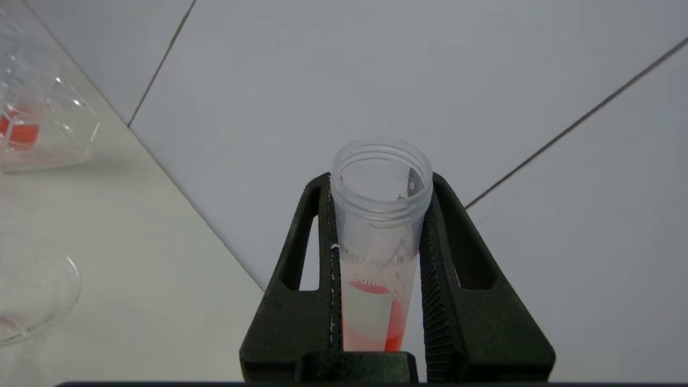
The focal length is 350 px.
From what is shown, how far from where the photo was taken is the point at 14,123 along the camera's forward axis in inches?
12.94

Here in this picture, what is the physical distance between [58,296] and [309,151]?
0.28 metres

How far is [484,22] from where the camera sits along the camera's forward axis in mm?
316

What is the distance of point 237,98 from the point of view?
0.44 meters

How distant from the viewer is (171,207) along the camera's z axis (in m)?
0.48

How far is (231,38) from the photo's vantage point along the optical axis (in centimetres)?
41.8

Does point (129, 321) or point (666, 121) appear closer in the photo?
point (666, 121)

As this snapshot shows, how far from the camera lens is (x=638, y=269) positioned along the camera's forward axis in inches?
12.61

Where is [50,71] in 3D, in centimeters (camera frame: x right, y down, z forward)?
(-27.9, -11.9, 32.6)

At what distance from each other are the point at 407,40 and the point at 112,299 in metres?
0.39

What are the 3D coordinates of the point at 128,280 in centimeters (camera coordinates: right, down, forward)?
(-23.5, 8.9, 37.3)

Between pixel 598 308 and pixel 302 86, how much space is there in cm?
38.4

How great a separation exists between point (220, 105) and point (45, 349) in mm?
305

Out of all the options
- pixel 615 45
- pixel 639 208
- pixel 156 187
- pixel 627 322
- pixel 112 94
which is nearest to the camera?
pixel 615 45

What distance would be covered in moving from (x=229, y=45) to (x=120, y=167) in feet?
0.72

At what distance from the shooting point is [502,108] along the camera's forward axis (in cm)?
32.8

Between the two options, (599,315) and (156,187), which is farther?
(156,187)

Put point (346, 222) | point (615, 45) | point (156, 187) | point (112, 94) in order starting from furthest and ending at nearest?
point (112, 94)
point (156, 187)
point (615, 45)
point (346, 222)

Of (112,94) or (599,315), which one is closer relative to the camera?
(599,315)

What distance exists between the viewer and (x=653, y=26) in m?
0.27

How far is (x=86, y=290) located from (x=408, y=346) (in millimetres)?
355

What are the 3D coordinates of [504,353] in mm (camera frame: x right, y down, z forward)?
(31, 30, 67)

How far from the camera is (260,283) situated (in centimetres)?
49.5
